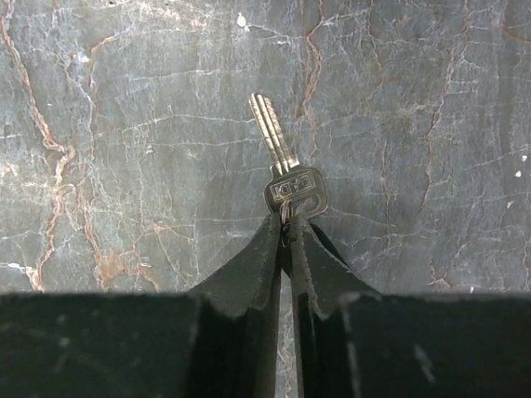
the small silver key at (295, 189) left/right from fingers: right: 4 mm
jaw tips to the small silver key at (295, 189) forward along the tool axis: 15 mm
